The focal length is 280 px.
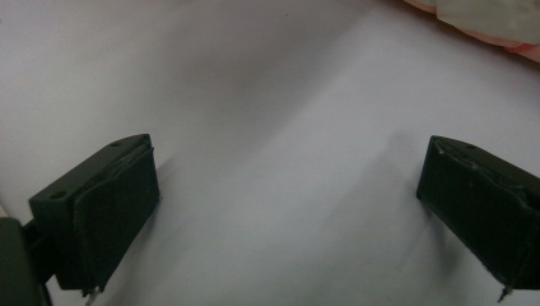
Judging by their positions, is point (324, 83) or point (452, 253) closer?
point (452, 253)

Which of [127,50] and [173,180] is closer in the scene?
[173,180]

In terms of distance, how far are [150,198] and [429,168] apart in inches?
3.33

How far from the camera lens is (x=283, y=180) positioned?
0.101 metres

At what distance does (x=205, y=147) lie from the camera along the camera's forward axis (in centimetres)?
10.5

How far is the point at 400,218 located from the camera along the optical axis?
94mm

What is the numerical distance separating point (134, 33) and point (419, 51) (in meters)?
0.134

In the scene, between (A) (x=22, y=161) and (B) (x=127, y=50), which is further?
(B) (x=127, y=50)

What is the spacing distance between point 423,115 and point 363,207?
0.049 metres

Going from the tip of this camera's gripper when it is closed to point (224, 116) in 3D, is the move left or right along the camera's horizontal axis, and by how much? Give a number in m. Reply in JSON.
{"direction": "left", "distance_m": 0.023}

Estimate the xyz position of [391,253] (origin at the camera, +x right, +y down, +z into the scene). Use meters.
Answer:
(0.041, 0.033, 0.092)

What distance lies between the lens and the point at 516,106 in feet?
0.390

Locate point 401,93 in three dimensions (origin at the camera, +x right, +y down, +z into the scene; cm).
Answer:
(5.7, -2.6, 11.9)

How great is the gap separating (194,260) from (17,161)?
7.6cm

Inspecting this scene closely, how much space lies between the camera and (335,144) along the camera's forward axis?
0.353 ft

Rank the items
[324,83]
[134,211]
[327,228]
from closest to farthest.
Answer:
1. [134,211]
2. [327,228]
3. [324,83]

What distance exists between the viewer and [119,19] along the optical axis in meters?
0.131

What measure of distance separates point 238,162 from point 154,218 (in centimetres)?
3.4

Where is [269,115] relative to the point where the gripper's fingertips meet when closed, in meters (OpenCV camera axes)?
(-0.005, -0.011, 0.004)

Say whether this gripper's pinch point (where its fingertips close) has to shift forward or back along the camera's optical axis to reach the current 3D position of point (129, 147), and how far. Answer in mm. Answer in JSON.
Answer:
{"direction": "back", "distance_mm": 31}

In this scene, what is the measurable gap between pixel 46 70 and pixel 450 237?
0.167 m

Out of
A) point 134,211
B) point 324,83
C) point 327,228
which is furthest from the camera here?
point 324,83

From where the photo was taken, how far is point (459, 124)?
0.346 feet

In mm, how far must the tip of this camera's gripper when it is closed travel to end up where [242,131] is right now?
16

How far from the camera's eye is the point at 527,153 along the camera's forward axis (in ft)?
0.328

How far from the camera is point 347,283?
8.8 cm

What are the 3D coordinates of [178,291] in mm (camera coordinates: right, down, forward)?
(-28, 43, 85)
